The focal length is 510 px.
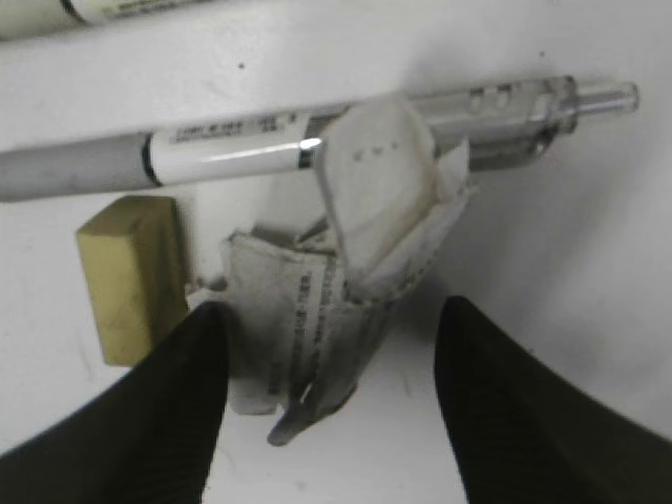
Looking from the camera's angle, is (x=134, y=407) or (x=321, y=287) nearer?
(x=134, y=407)

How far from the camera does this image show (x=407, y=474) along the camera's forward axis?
149 millimetres

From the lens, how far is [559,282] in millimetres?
119

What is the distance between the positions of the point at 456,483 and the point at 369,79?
11.5 cm

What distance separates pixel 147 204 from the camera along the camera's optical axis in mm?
113

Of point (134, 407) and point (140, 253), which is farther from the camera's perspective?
point (140, 253)

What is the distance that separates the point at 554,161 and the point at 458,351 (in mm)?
44

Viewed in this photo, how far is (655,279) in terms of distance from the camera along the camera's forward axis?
4.59 inches

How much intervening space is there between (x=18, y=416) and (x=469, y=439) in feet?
0.431

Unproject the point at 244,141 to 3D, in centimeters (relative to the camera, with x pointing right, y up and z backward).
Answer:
(-2.0, 1.9, -10.7)

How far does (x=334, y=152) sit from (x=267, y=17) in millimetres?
33

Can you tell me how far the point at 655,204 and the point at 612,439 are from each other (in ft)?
0.201

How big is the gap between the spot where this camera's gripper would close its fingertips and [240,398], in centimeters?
2.6

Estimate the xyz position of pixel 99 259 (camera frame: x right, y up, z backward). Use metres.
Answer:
(-0.047, -0.005, -0.103)

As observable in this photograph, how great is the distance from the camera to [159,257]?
0.373 feet

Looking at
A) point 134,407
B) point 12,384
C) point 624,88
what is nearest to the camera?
point 134,407

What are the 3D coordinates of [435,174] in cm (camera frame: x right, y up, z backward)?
(1.7, 1.0, -8.9)

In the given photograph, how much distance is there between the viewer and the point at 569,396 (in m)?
0.080

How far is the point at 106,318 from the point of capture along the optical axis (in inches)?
4.23

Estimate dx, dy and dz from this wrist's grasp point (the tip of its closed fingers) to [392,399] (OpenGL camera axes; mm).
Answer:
(15, -19, -17)

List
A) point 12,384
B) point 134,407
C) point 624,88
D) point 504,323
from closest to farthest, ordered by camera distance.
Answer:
point 134,407 < point 624,88 < point 504,323 < point 12,384

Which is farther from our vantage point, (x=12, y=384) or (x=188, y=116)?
(x=12, y=384)

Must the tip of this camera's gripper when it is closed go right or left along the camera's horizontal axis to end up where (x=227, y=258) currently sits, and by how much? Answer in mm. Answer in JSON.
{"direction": "left", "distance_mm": 22}

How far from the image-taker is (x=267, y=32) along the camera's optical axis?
0.102m

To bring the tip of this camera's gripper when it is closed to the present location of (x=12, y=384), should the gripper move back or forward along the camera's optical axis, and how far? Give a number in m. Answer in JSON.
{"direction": "forward", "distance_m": 0.026}

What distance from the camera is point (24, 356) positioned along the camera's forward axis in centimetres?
14.2

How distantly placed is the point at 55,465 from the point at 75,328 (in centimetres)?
8.3
